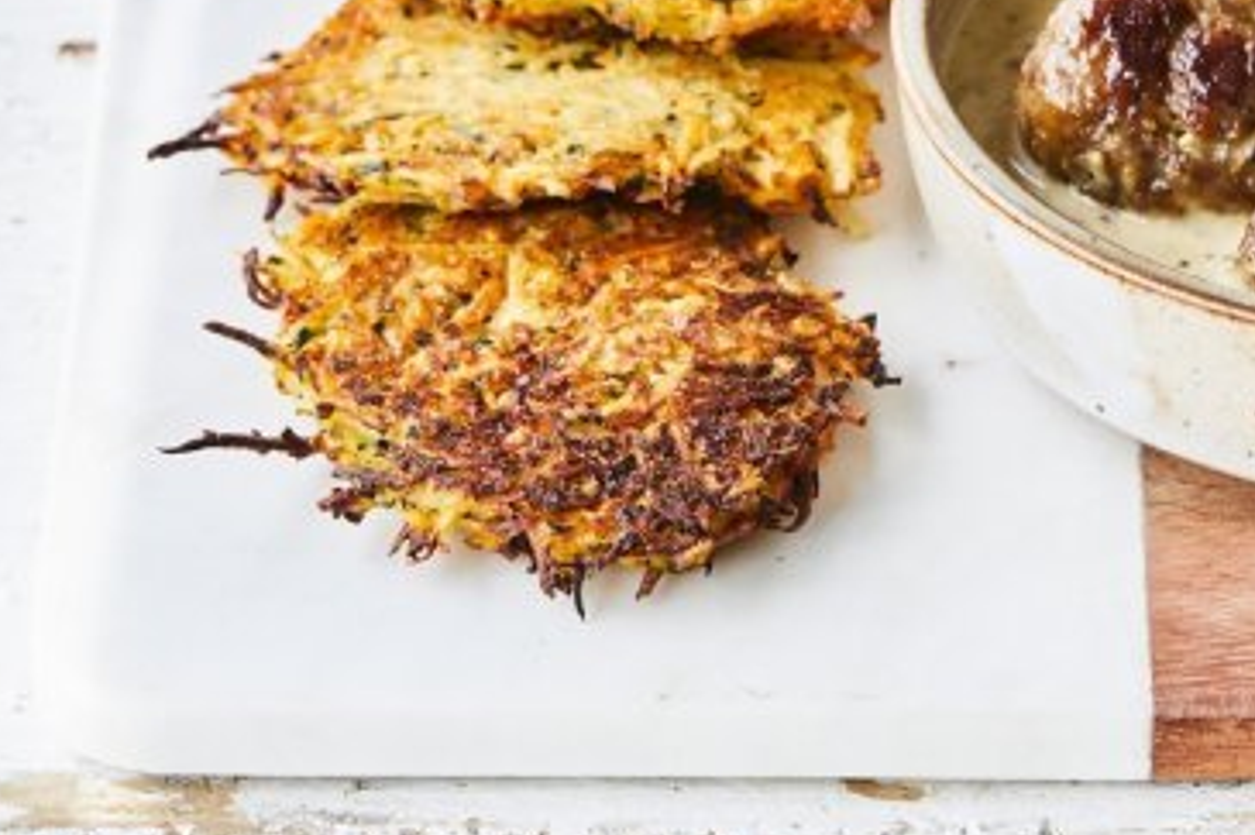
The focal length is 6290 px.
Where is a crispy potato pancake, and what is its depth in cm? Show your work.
Position in the image: (544, 118)
Edges: (153, 152), (875, 125)
Size in pixels = sqrt((875 - 153)^2 + (152 - 125)^2) = 723 px
Actual size ≈ 10.4 cm
Depth = focal length * actual size / size in pixels = 6290 * 10.4 / 723 = 90.5 cm
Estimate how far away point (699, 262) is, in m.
0.884
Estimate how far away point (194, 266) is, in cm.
89.9
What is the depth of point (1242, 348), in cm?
82.8
